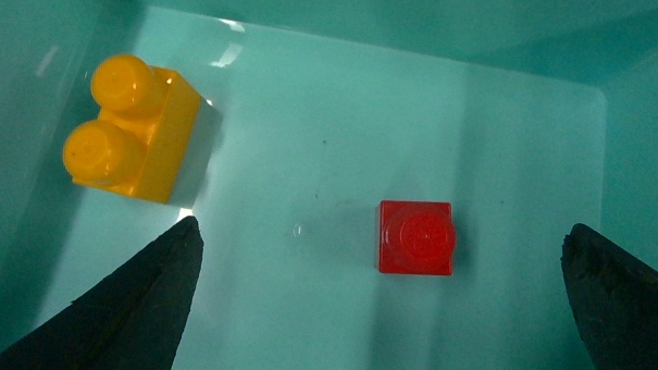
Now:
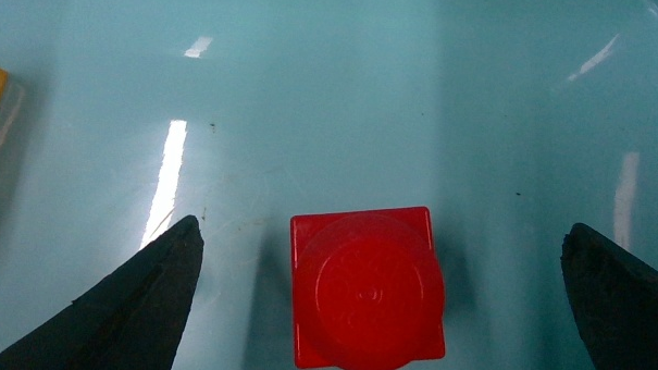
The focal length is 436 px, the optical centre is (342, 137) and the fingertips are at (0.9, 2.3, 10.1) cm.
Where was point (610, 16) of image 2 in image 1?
[573, 97]
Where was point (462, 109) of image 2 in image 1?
[474, 147]
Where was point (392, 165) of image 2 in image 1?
[429, 177]
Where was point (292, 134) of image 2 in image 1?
[370, 152]
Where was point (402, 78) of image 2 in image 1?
[439, 125]
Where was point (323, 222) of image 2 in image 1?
[400, 205]
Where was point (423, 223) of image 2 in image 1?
[448, 211]
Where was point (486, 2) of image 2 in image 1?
[495, 81]
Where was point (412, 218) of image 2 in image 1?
[443, 207]
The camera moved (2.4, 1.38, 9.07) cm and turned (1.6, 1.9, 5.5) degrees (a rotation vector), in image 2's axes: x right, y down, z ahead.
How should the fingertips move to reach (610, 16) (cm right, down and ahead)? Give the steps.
Same point in image 1: (573, 97)
Lens distortion: small
Corrected for the turn = (573, 97) rotated by (-1.6, -1.9, -5.5) degrees = (550, 89)
Disparity in y = 89 - 16 = 73 px
Pixels from centre = 89 - 137 = -48 px
Depth = (focal length * move down - pixels from centre * move ahead) / disparity = (436 * 1.38 - (-48) * 9.07) / 73 = (601.68 - (-435.36)) / 73 = 1037.04 / 73 = 14.2 cm
Right of the camera = (x - centre x) * depth / focal length = (610 - 342) * 14.2 / 436 = 8.7 cm
Down from the camera = (y - centre y) * depth / focal length = (16 - 137) * 14.2 / 436 = -3.9 cm
Offset = (right, down, depth) - fingertips = (8.7, -3.9, 14.2) - (0.9, 2.3, 10.1) = (7.8, -6.2, 4.1) cm
Between the fingers? no
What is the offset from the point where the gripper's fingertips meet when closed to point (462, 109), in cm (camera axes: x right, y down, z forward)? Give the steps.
Same point in image 1: (474, 147)
Lens distortion: small
Corrected for the turn = (474, 147) rotated by (-1.6, -1.9, -5.5) degrees = (459, 147)
Disparity in y = 147 - 109 = 38 px
Pixels from centre = 147 - 137 = 10 px
Depth = (focal length * move down - pixels from centre * move ahead) / disparity = (436 * 1.38 - 10 * 9.07) / 38 = (601.68 - 90.7) / 38 = 510.98 / 38 = 13.4 cm
Right of the camera = (x - centre x) * depth / focal length = (462 - 342) * 13.4 / 436 = 3.7 cm
Down from the camera = (y - centre y) * depth / focal length = (109 - 137) * 13.4 / 436 = -0.9 cm
Offset = (right, down, depth) - fingertips = (3.7, -0.9, 13.4) - (0.9, 2.3, 10.1) = (2.8, -3.2, 3.3) cm
Between the fingers? no
